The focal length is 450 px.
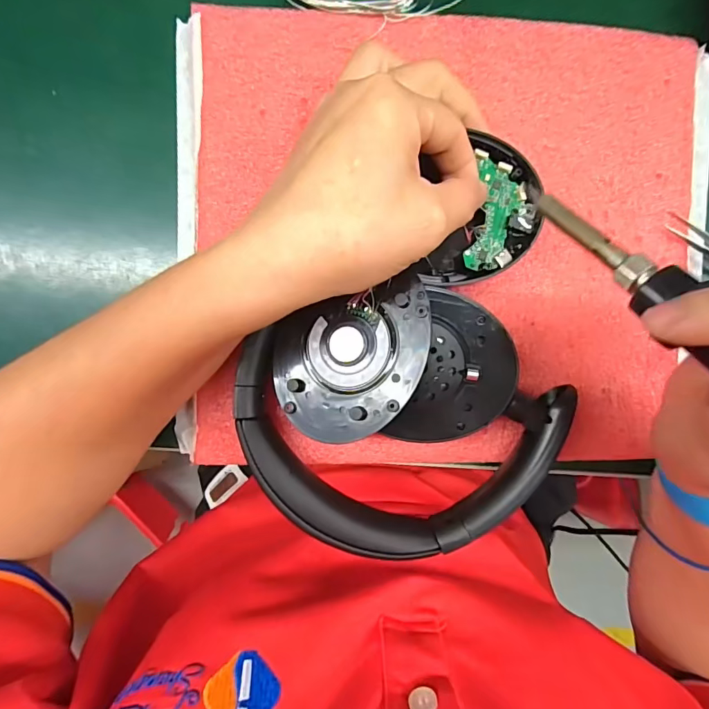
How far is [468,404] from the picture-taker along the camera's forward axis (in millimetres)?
215

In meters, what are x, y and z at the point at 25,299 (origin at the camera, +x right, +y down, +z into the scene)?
(-0.173, -0.029, 0.242)

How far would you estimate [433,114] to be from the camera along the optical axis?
0.169 metres

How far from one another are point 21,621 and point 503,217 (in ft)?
0.900

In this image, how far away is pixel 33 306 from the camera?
0.243 meters

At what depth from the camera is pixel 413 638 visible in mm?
215

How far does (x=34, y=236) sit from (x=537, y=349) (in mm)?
272

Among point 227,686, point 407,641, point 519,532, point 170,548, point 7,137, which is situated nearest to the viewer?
point 227,686

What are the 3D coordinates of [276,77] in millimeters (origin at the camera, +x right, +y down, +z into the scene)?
(-39, -142, 230)

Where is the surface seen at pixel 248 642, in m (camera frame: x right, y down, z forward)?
(-0.043, 0.119, 0.192)

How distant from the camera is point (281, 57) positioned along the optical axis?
0.229m

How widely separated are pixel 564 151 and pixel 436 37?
0.089 metres

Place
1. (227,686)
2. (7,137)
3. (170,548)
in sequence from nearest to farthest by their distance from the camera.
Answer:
(227,686) < (7,137) < (170,548)

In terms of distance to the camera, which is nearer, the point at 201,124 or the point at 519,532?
the point at 201,124

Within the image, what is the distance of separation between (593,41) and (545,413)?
0.196 metres

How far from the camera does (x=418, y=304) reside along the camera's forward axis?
0.194 meters

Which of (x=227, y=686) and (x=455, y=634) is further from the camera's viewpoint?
(x=455, y=634)

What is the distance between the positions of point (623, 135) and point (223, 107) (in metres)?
0.210

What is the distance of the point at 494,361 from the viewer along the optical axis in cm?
21.1

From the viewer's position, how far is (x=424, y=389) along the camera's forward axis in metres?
0.211

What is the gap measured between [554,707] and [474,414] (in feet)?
0.424

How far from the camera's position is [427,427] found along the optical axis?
215 millimetres
